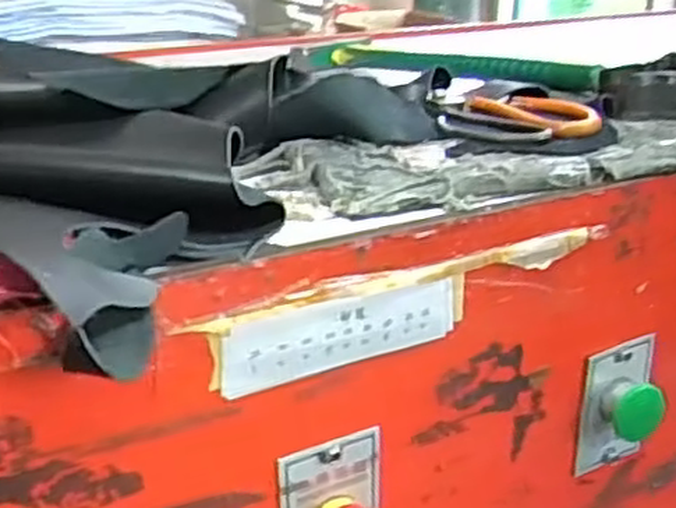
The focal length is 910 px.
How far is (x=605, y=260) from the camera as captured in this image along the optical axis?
1.669ft

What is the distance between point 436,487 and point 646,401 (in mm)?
150

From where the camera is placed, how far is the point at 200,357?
0.414 m

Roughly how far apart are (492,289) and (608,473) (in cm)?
18.3

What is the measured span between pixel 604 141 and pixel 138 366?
1.008 ft

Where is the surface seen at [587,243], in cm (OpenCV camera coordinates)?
(14.0, -0.6, 50.3)

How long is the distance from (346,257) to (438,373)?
3.92 inches

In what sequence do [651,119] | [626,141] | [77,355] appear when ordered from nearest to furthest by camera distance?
[77,355] < [626,141] < [651,119]

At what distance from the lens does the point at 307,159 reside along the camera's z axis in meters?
0.525

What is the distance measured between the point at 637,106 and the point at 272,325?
31.6 cm

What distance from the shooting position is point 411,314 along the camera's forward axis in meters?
0.464

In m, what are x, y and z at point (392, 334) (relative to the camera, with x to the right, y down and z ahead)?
(0.028, 0.041, 0.462)

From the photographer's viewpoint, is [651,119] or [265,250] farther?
[651,119]

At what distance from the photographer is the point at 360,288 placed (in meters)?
0.443

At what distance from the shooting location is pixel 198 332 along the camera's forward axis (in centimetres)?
40.8

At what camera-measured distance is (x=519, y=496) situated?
1.814 ft

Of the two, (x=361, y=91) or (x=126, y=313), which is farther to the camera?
(x=361, y=91)

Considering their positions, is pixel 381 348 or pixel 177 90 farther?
pixel 177 90

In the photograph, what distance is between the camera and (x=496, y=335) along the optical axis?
0.502m

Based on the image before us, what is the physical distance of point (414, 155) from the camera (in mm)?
512

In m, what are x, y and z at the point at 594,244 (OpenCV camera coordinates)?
(0.144, -0.005, 0.505)

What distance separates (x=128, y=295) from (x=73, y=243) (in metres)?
0.032

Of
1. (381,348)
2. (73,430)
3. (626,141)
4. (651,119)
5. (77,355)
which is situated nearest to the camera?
(77,355)
